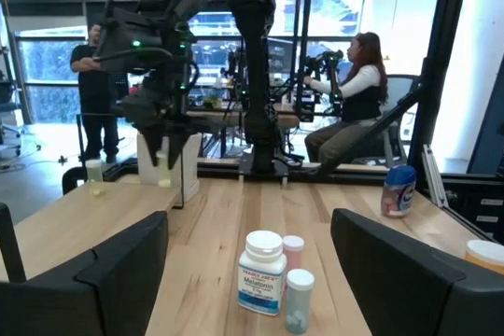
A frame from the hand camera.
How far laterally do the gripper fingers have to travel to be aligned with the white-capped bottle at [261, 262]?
Right: 31 mm
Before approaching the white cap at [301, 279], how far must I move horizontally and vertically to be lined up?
Right: 67 mm, then down: 146 mm
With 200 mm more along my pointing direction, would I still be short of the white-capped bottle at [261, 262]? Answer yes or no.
No
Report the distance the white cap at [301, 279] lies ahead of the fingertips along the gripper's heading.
146 mm
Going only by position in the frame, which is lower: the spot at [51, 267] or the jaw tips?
The spot at [51, 267]
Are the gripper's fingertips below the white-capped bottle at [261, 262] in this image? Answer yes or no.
No
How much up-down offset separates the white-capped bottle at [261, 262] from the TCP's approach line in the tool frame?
Down: 142 mm
